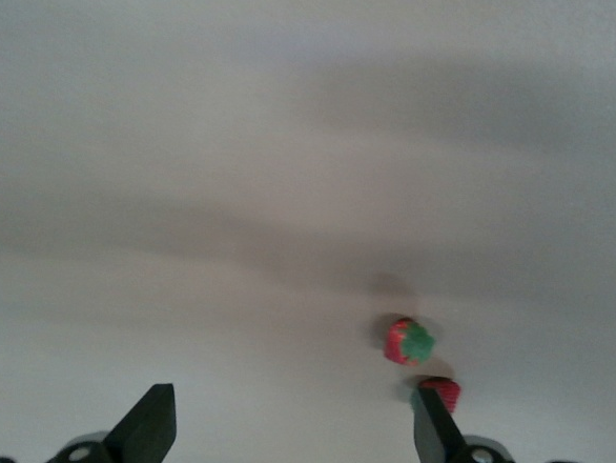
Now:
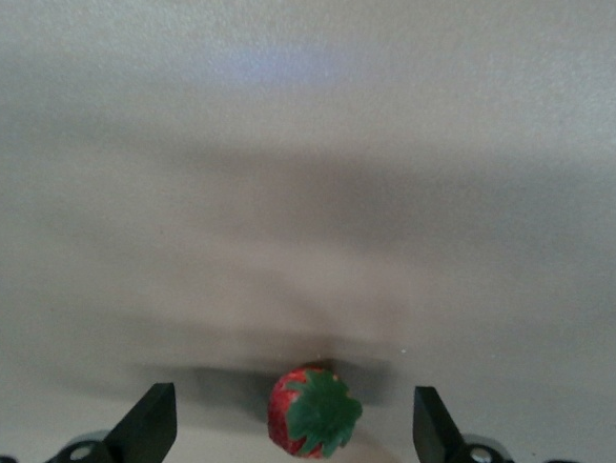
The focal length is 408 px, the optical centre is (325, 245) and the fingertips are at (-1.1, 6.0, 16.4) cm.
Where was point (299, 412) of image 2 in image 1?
[406, 344]
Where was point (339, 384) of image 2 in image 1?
[422, 329]
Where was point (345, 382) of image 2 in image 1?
[424, 328]
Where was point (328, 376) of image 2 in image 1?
[417, 325]
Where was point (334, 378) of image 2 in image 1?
[421, 326]
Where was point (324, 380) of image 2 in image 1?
[417, 328]
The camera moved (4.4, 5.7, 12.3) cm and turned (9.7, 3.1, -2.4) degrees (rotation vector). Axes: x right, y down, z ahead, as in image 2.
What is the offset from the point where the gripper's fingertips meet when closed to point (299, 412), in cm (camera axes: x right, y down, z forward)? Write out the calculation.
In image 1: (406, 344)
Lens distortion: small
Corrected for the turn = (406, 344) rotated by (-9.7, -3.1, 2.4) degrees = (381, 423)
Shift in x = 381 - 299 = 82 px
Pixels from centre = 381 - 325 = 56 px
Depth = (focal length * move right - pixels from centre * move ahead) / shift = (408 * 4.4 - 56 * 12.3) / 82 = (1795.2 - 688.8) / 82 = 1106.4 / 82 = 13.5 cm
Right of the camera = (x - centre x) * depth / focal length = (299 - 325) * 13.5 / 408 = -0.9 cm
Down from the camera = (y - centre y) * depth / focal length = (412 - 245) * 13.5 / 408 = 5.5 cm
From the fingertips = (right, down, depth) - fingertips = (-0.9, 5.5, 13.5) - (-1.1, 6.0, 16.4) = (0.2, -0.5, -2.9) cm
If I closed now, would that point be between the fingertips? maybe
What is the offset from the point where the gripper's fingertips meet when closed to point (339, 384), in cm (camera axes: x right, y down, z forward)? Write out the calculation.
In image 1: (422, 329)
Lens distortion: small
Corrected for the turn = (422, 329) rotated by (-9.7, -3.1, 2.4) degrees = (398, 407)
Shift in x = 398 - 339 = 59 px
Pixels from centre = 398 - 325 = 73 px
Depth = (focal length * move right - pixels from centre * move ahead) / shift = (408 * 4.4 - 73 * 12.3) / 59 = (1795.2 - 897.9) / 59 = 897.3 / 59 = 15.2 cm
Right of the camera = (x - centre x) * depth / focal length = (339 - 325) * 15.2 / 408 = 0.5 cm
Down from the camera = (y - centre y) * depth / focal length = (384 - 245) * 15.2 / 408 = 5.2 cm
From the fingertips = (right, down, depth) - fingertips = (0.5, 5.2, 15.2) - (-1.1, 6.0, 16.4) = (1.6, -0.8, -1.2) cm
If I closed now, would that point be between the fingertips? yes
